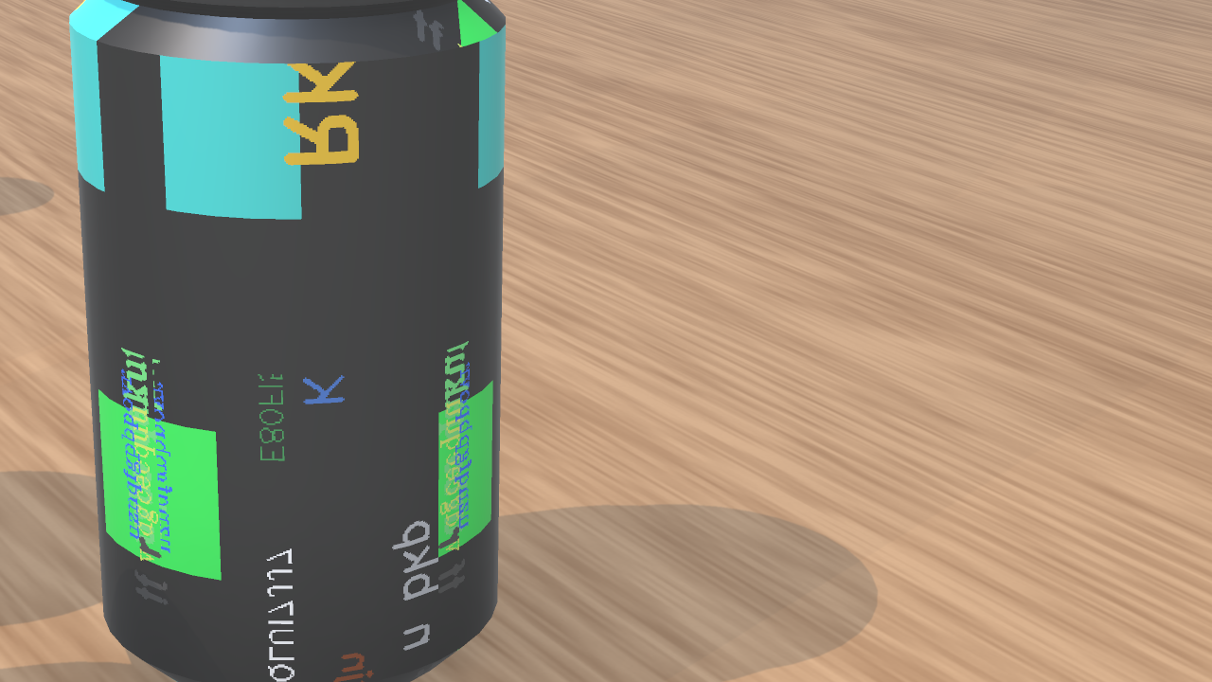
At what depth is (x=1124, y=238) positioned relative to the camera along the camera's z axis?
56.0 cm

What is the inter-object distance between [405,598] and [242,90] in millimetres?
81

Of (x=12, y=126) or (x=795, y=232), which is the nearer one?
(x=795, y=232)

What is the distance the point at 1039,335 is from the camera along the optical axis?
1.590 ft

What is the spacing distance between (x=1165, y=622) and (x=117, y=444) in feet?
0.572

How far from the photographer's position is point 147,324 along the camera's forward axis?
11.61 inches

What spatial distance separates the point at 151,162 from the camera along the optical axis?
28.6 centimetres

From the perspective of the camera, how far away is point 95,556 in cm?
36.2

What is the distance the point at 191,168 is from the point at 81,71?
0.024 metres

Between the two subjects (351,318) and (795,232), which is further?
(795,232)

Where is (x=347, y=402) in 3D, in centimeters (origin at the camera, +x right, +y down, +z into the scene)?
(-3.7, 0.9, 29.6)

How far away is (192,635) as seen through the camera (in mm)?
309

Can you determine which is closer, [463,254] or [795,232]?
[463,254]

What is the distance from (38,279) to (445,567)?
221mm

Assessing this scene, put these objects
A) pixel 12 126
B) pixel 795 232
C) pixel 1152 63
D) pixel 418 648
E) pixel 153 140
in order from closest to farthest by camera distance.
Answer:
pixel 153 140
pixel 418 648
pixel 795 232
pixel 12 126
pixel 1152 63

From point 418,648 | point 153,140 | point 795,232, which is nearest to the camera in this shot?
point 153,140

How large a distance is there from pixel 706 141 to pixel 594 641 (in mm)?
324

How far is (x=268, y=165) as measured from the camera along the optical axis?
28.2 centimetres

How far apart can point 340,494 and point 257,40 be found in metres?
0.066

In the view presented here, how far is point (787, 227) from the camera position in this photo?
1.835 feet

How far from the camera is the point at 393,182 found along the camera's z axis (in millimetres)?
288

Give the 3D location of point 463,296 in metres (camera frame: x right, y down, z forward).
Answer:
(-0.021, -0.007, 0.303)

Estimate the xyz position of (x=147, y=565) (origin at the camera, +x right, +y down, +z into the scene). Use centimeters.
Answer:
(-6.8, 3.3, 31.0)
